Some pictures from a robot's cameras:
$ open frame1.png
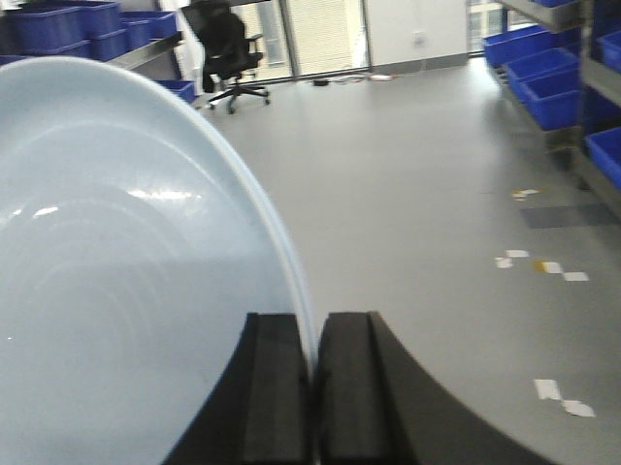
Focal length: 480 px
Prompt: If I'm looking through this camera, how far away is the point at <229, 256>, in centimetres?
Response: About 31.8cm

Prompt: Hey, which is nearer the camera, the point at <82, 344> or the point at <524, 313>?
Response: The point at <82, 344>

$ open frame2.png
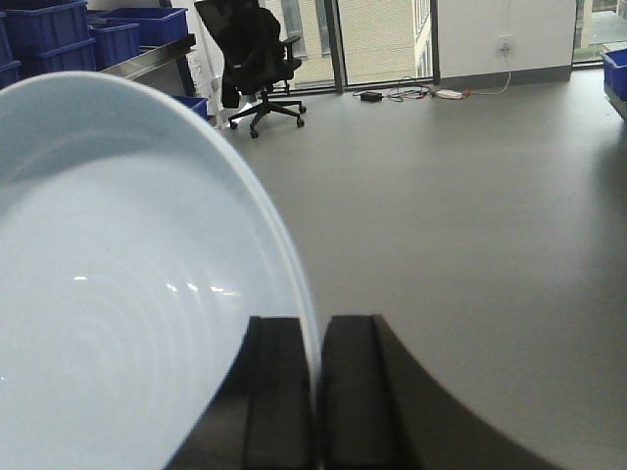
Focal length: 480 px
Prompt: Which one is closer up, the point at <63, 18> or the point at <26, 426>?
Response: The point at <26, 426>

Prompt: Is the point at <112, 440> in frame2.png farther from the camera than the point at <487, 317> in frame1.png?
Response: No

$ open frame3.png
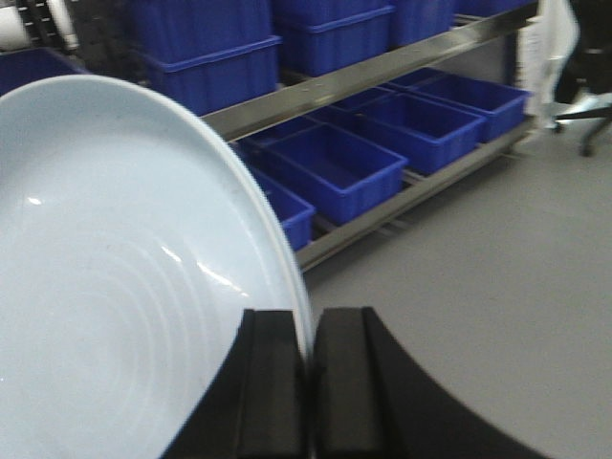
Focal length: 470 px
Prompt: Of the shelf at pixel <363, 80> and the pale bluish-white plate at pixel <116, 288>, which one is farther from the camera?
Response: The shelf

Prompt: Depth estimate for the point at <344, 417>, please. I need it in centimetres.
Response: About 8.4cm

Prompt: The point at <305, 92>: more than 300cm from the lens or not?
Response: No

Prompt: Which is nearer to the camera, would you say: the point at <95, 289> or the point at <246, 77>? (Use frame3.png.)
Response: The point at <95, 289>

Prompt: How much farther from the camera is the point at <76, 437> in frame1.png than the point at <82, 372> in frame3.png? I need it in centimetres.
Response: 9.9cm

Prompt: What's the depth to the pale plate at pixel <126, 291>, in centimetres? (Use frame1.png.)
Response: About 23.9cm

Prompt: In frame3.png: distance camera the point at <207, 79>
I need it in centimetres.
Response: About 129.1cm

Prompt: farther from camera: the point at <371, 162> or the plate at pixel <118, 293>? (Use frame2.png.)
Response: The point at <371, 162>

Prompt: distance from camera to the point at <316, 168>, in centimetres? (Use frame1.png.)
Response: About 290.5cm

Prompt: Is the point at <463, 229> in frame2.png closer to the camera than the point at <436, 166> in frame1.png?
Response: Yes

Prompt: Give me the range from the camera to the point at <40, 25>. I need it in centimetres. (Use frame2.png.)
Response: About 189.7cm

